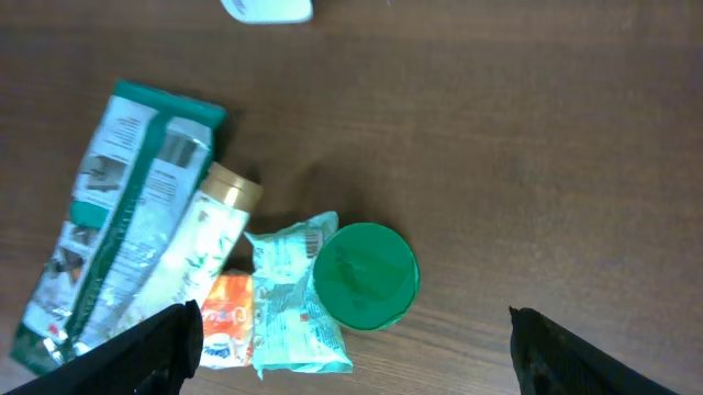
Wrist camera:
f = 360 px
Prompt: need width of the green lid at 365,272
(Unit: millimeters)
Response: 64 mm.

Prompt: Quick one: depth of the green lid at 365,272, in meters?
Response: 0.221 m.

